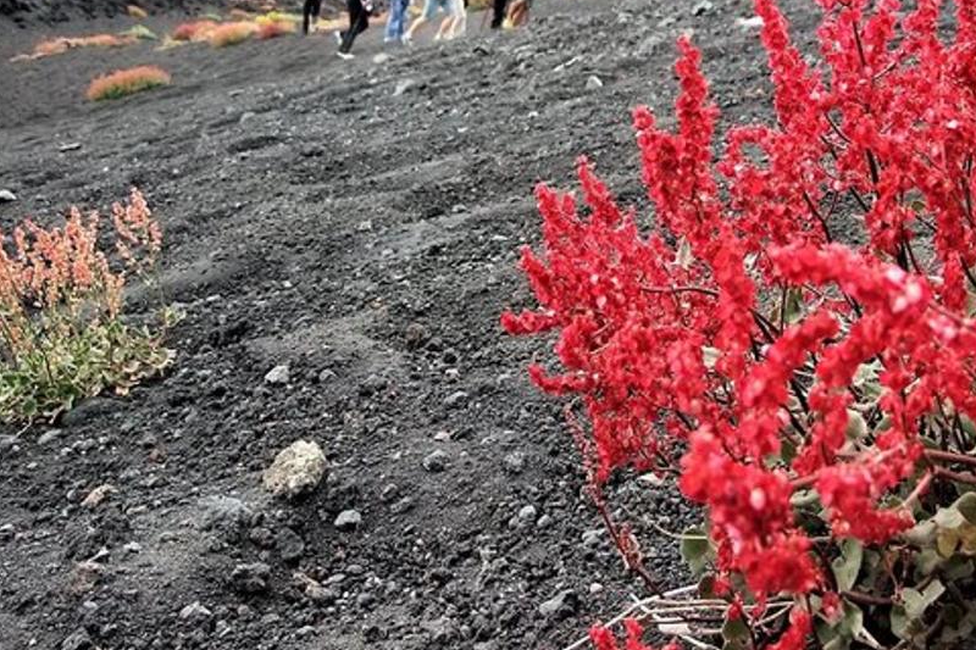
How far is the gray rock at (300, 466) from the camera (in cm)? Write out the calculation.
Edges: (265, 469), (328, 469)
Real size ~ 16.6 cm
Apparent size = 328 - 265 = 63 px
Focal length ~ 1150 px
Distance from the camera = focal length * real size / apparent size = 1150 * 16.6 / 63 = 303.0 cm
